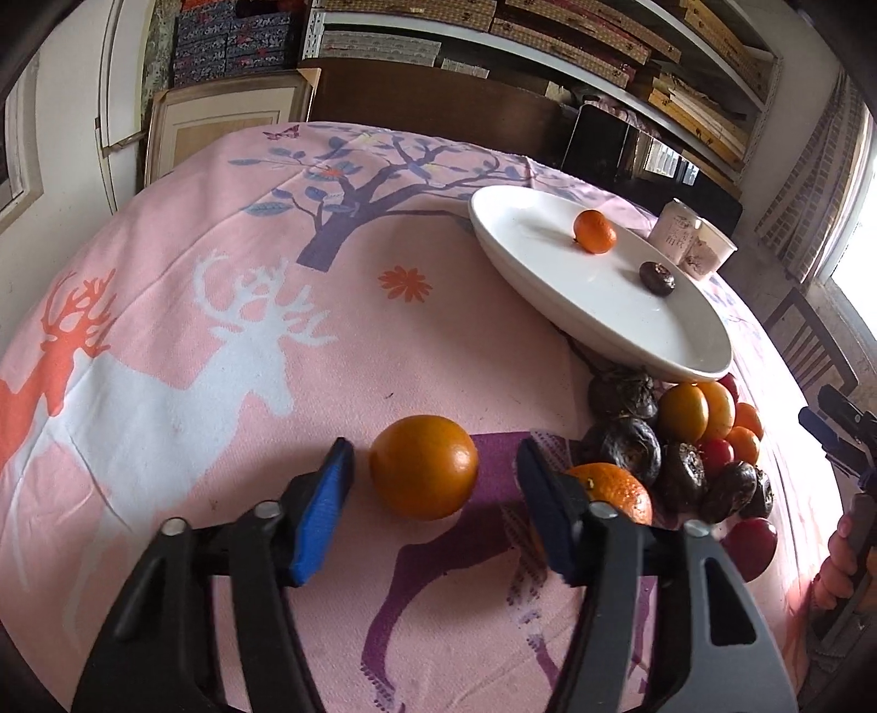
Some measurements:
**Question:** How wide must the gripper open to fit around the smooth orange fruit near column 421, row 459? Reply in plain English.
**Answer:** I'd say 3.6 centimeters.

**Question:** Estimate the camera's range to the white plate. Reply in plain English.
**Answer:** Looks like 23.9 centimeters.

